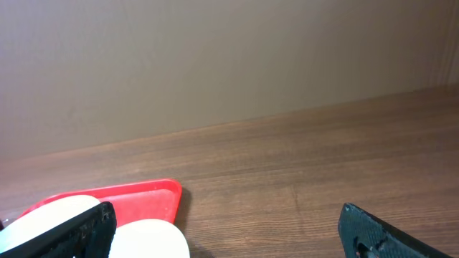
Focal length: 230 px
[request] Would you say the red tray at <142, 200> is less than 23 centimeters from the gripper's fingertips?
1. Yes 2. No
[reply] 2
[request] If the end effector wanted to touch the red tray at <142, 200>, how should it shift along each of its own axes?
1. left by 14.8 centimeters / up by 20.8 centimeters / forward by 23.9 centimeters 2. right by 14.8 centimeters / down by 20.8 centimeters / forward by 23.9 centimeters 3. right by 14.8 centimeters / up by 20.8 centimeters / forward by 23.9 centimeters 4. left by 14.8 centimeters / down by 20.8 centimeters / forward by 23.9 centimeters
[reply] 4
